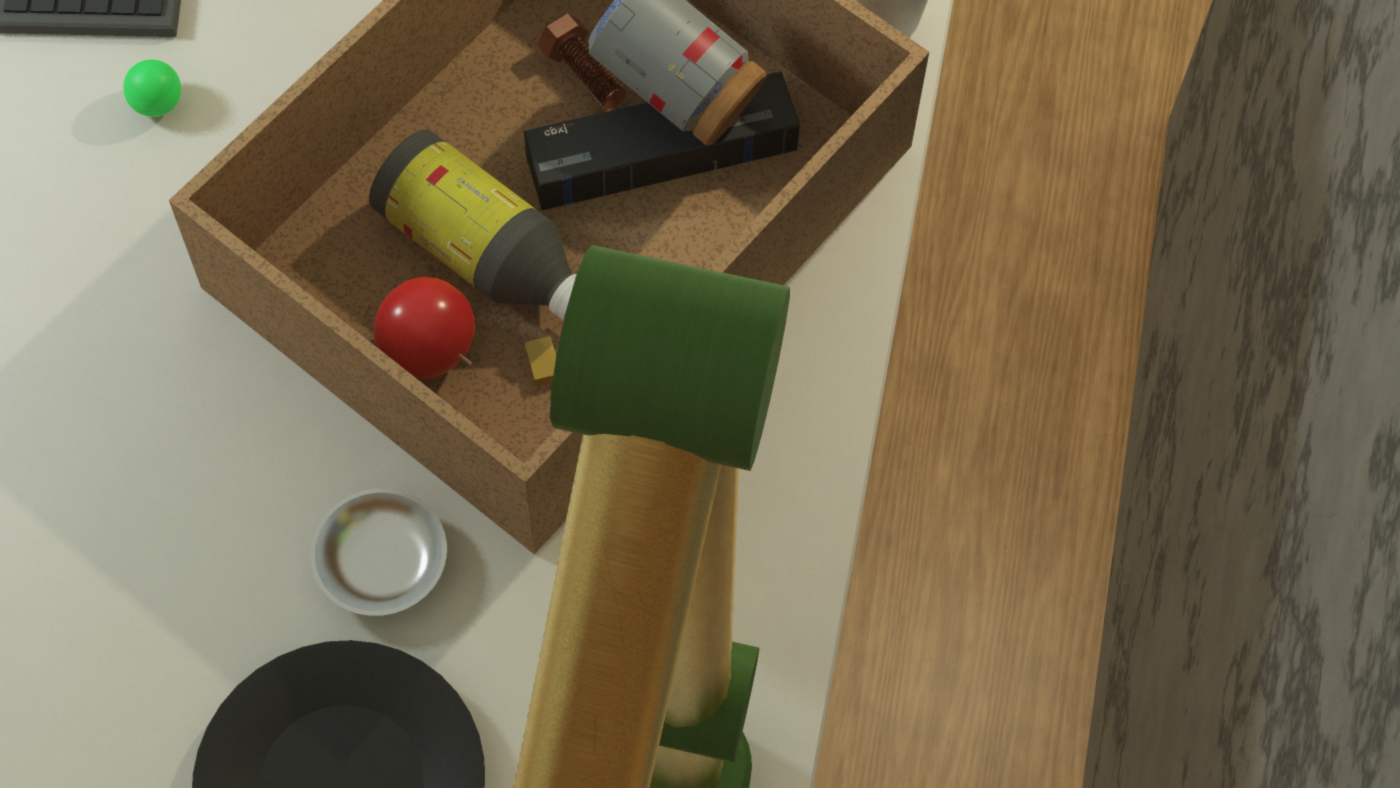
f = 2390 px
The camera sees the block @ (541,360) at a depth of 1.6 m.
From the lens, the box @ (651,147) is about 1.6 m away.
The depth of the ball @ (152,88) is 1.6 m.
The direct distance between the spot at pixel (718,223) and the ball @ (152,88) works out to 0.4 m.
